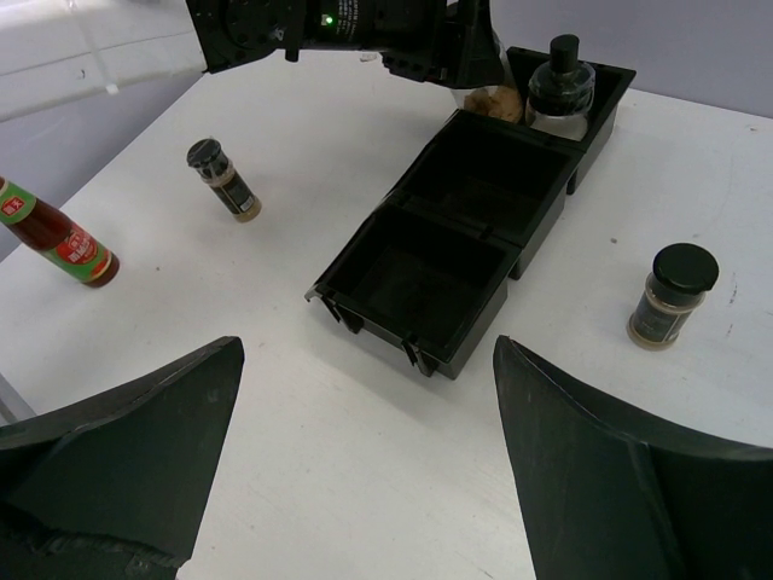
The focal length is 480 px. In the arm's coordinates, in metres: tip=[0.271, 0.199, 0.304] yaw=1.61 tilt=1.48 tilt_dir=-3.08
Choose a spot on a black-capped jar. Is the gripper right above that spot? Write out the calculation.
Black-capped jar: at (685, 271)
Where the gripper would land: (458, 508)
Error right in the image ≈ 0.181 m
Error up in the image ≈ 0.130 m
Image right, in the arm's axes = (cos(yaw), sin(yaw)) = (cos(1.61), sin(1.61)) = (-0.039, 0.999)
Image up, in the arm's axes = (-sin(yaw), cos(yaw)) = (-0.999, -0.039)
Move = error right * image right + error up * image up = 0.181 * (-0.039, 0.999) + 0.130 * (-0.999, -0.039) = (-0.137, 0.176) m
New position = tip + move = (0.271, 0.199) + (-0.137, 0.176) = (0.134, 0.375) m
Length of the move = sqrt((-0.137)^2 + 0.176^2) = 0.223 m
Lined up (within 0.02 m)? 0.223 >= 0.02, so no
